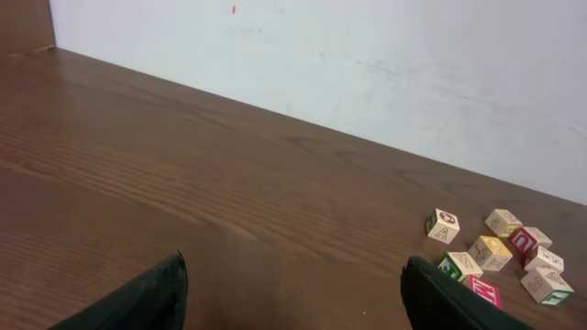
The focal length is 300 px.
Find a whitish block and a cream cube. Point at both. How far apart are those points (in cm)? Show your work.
Whitish block: pixel (545, 284), depth ≈ 34.0 cm
Cream cube: pixel (490, 253), depth ≈ 35.8 cm
Gap across the image ≈ 6.0 cm
Depth gap = 35.8 - 34.0 = 1.8 cm
Straight-line distance = √(gap across the image² + depth gap²) = √(6.0² + 1.8²) = 6.3 cm
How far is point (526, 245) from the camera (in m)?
0.409
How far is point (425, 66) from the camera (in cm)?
52.9
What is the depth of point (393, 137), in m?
0.600
